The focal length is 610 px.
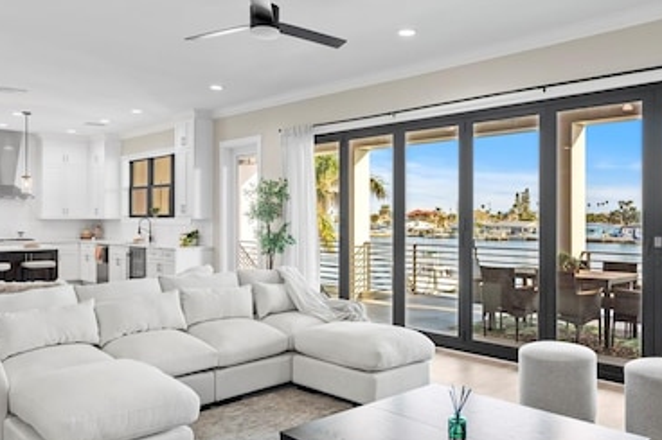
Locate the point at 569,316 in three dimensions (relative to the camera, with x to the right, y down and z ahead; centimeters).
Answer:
(197, 80, 494)

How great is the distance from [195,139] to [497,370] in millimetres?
5387

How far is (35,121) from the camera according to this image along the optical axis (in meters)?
9.68

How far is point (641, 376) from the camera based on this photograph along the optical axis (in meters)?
3.27

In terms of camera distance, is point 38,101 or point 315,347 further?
point 38,101

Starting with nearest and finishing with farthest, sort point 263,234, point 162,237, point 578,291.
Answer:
1. point 578,291
2. point 263,234
3. point 162,237

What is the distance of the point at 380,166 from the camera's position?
6575 millimetres

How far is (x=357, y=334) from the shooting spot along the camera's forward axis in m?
4.24

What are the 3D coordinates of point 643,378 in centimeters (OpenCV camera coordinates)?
(171, 87, 326)

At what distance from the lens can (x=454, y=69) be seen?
571 cm

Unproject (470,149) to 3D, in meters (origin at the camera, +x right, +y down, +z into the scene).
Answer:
(1.32, -0.66, 5.67)

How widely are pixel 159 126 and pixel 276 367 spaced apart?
250 inches

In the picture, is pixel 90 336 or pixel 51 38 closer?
pixel 90 336

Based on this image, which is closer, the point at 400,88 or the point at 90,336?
the point at 90,336

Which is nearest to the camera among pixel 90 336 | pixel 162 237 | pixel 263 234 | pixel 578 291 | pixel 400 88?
pixel 90 336

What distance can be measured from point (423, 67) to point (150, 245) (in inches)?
216

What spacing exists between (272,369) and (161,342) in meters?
0.84

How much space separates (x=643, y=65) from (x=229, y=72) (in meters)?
3.98

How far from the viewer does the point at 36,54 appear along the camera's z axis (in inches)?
226

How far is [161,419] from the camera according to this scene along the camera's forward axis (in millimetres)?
2903

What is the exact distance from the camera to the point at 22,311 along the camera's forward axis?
391 cm

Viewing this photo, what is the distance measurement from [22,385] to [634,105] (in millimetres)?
4429

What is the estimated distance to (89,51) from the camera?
5.62 meters
